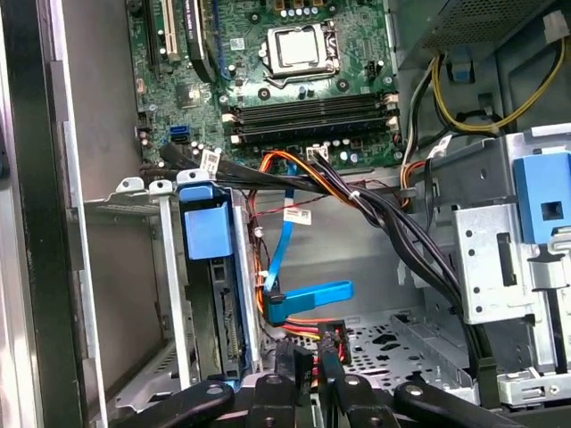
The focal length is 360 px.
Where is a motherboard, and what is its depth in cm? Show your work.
Location: (241, 79)
Endpoints: (135, 84), (394, 84)
Span in the image = 394 − 135 = 259 px
True span ≈ 24.3 cm
Distance = focal length × true span / span in the image = 360 × 24.3 / 259 = 33.8 cm
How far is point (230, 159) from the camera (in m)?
0.328
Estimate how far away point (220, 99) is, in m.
0.328
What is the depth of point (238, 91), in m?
0.331
